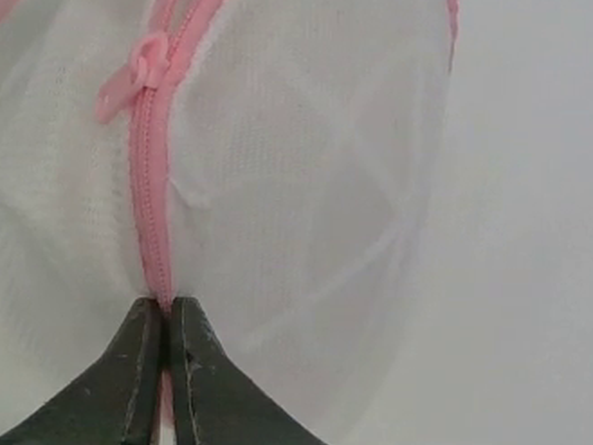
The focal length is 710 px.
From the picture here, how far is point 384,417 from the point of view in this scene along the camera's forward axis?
0.290 metres

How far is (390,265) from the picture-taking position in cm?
30.5

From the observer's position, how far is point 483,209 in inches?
13.43

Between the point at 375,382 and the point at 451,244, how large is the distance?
0.246 ft

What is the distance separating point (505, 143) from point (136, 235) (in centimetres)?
26.0

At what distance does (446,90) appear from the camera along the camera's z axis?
1.126ft

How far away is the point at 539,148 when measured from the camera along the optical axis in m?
0.368

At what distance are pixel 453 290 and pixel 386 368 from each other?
5.0 cm

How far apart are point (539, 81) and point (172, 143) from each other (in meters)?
0.292

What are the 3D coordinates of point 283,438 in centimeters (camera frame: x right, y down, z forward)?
(-0.2, 2.4, 8.0)

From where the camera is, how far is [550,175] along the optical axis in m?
0.366

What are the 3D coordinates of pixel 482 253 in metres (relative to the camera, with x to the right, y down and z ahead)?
(0.082, 0.014, 0.334)

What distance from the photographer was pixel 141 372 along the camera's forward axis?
0.101m

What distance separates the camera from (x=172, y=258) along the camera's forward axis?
140 mm

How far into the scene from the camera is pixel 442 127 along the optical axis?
34.0cm

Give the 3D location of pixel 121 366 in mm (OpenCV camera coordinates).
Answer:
(-26, 21, 103)
